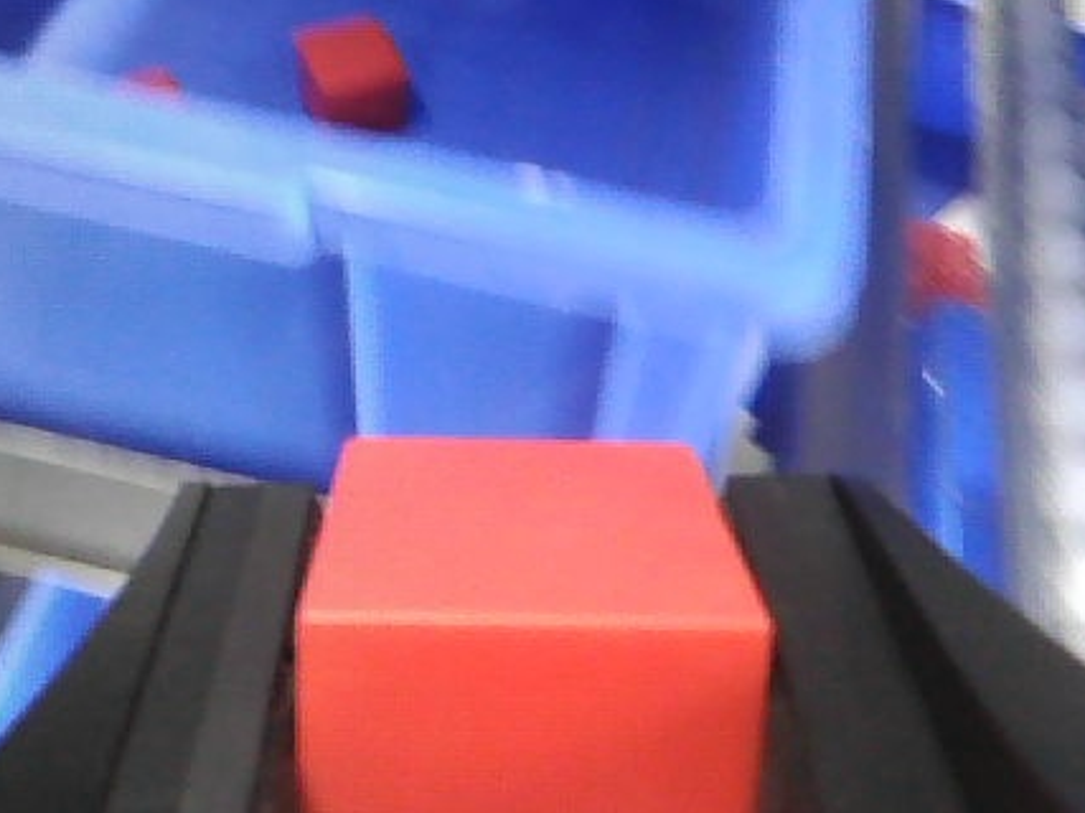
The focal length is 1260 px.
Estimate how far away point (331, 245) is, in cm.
29.3
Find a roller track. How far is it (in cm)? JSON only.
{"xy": [1037, 166], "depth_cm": 56.7}
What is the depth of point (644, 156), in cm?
53.5
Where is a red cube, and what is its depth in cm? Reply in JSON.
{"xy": [529, 656], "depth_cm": 8.9}
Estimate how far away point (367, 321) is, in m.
0.317
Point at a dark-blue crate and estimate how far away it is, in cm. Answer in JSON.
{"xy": [771, 250], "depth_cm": 26.8}
